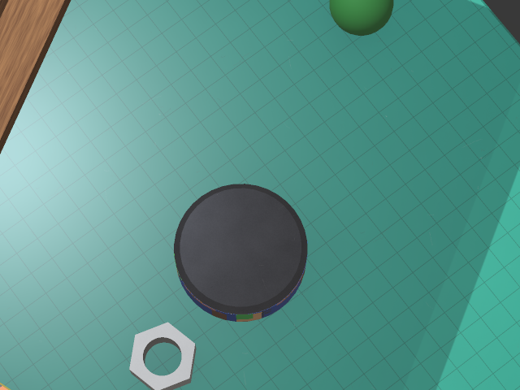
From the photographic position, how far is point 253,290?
1.011 metres

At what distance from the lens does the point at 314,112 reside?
1.078m

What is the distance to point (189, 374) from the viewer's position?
3.321 ft

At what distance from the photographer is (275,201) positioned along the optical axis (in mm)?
1026

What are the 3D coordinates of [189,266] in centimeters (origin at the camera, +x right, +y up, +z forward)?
(-4.4, -4.5, 101.5)

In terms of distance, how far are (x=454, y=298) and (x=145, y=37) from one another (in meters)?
0.271

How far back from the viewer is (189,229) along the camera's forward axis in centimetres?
102.1

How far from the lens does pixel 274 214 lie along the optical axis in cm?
102.4

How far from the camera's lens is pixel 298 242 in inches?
40.12

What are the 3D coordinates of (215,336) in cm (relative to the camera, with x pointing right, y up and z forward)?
(-2.9, -9.1, 103.9)

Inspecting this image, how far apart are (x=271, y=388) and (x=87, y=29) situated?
0.274 m

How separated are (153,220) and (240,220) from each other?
6.8cm

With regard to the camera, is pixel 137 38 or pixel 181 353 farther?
pixel 137 38

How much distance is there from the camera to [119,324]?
1.041m

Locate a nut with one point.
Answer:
(153,339)

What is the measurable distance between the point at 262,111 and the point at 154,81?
7.5 centimetres
